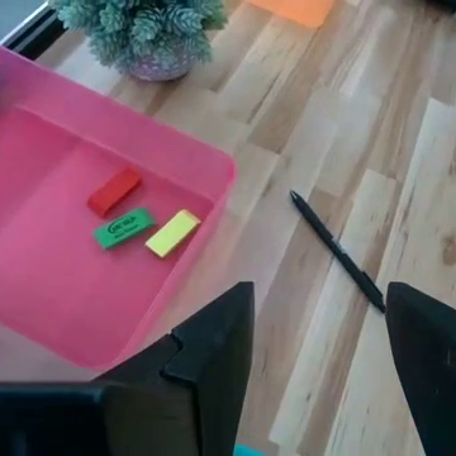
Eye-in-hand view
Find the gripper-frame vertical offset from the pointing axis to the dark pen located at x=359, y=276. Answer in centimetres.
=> Down by 11.1 centimetres
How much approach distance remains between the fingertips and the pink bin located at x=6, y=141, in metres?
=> 0.285 metres
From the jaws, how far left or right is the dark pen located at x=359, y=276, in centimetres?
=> Right by 5.2 centimetres
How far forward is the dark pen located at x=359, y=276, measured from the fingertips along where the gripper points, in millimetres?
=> 243 millimetres
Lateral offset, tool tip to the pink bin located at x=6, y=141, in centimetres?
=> Left by 27.3 centimetres
